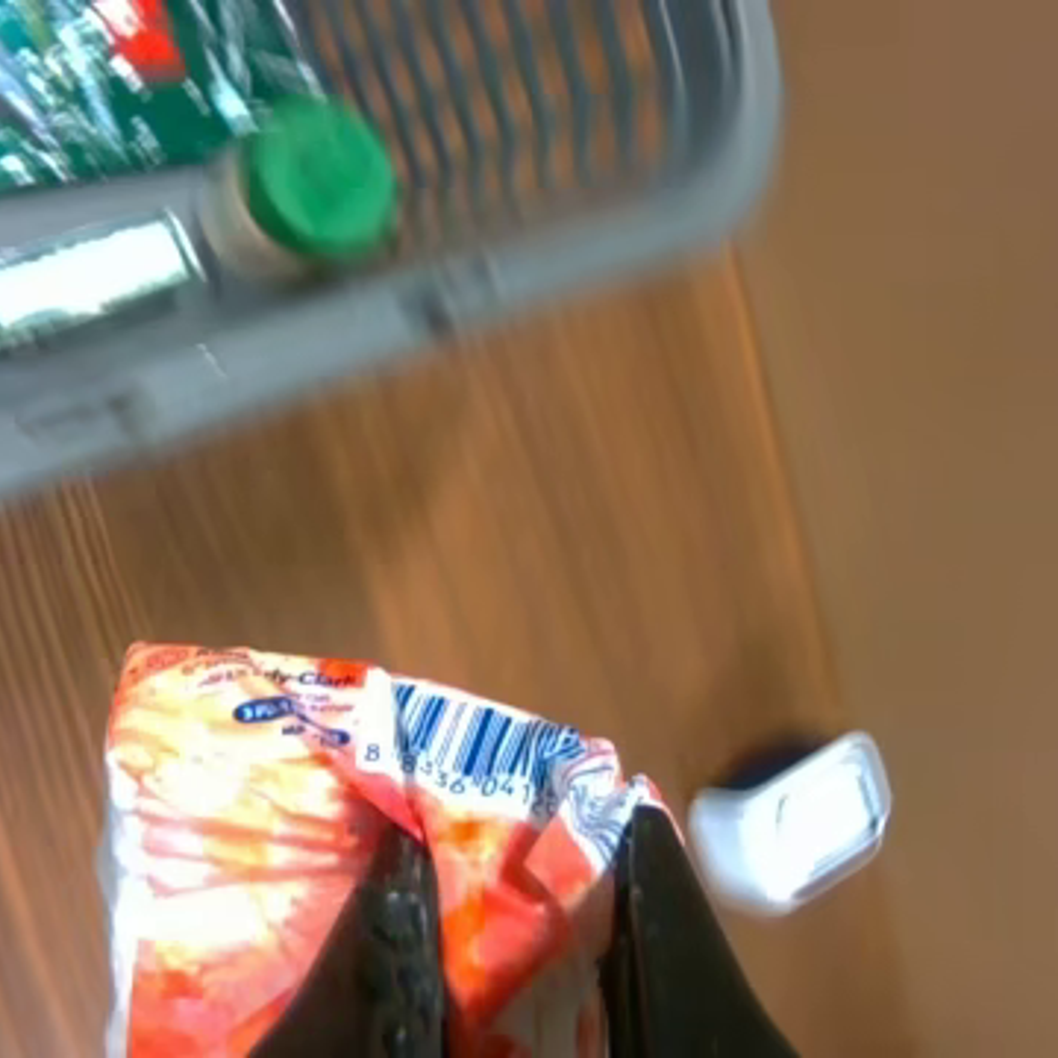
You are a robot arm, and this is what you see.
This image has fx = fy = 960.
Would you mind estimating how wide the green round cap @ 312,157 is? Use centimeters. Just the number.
6.6
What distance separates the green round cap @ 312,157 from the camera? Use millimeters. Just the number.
413
